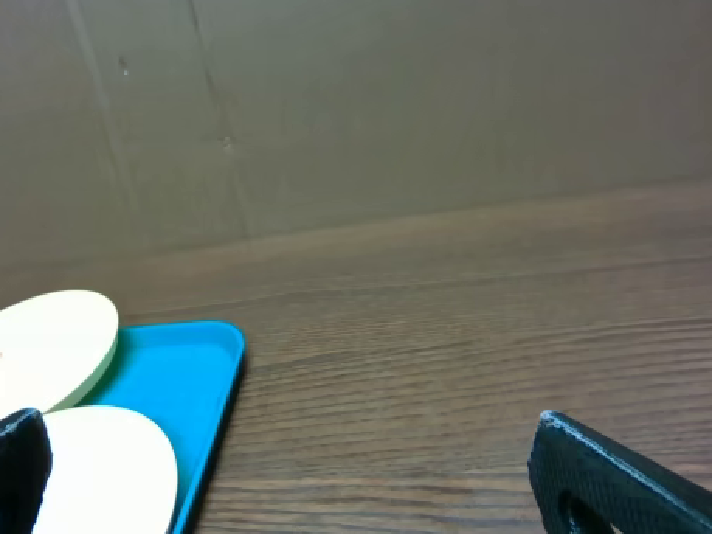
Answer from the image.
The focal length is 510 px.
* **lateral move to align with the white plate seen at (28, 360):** 0.24 m left
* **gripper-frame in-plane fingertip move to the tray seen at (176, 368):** 0.10 m left, 0.19 m down
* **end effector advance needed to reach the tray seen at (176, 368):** 0.27 m
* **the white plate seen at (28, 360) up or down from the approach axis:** down
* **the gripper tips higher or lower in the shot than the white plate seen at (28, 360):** lower
